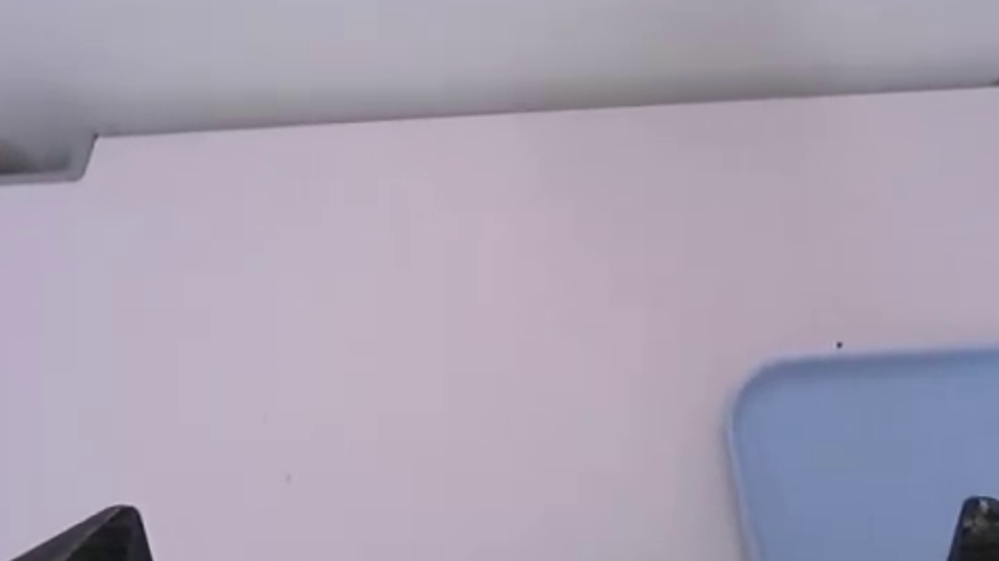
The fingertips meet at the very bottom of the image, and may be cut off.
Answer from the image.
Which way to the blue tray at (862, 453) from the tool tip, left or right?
Right

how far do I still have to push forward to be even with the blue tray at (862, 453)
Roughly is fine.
20 cm

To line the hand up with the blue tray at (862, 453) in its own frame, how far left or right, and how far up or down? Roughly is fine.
13 cm right and 15 cm down

